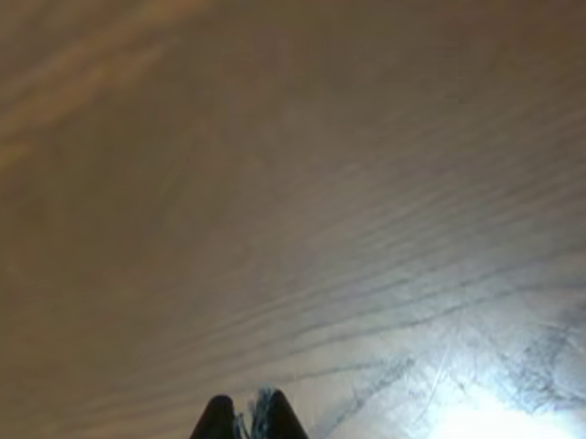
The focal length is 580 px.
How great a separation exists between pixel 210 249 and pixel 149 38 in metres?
0.106

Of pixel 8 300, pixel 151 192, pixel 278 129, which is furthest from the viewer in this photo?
pixel 8 300

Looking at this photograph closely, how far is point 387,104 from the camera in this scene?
0.251 meters

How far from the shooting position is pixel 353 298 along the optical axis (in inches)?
10.64

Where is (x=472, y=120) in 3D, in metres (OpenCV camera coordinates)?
(0.071, -0.039, 0.243)

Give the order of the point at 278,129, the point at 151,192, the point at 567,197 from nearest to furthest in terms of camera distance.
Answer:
the point at 567,197, the point at 278,129, the point at 151,192

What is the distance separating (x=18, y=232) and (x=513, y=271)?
25.7cm

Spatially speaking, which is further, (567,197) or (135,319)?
(135,319)

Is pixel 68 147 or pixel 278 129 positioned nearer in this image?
pixel 278 129

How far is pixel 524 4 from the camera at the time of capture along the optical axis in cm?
23.1

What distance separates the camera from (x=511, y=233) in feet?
0.808

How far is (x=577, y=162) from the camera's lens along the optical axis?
9.26 inches

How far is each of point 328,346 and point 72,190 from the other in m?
0.157

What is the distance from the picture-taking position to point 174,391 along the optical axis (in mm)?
308

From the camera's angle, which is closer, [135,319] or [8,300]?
[135,319]

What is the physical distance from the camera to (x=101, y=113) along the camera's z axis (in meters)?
0.289

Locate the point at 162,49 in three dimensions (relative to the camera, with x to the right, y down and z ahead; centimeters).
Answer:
(-6.3, -8.1, 27.4)

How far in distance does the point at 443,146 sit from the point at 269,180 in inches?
3.03

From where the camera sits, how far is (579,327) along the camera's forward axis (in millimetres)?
246

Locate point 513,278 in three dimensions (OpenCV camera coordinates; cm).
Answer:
(9.0, 2.5, 24.9)

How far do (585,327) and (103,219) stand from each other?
0.229 m

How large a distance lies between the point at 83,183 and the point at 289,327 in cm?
13.2

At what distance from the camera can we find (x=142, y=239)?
0.971 feet
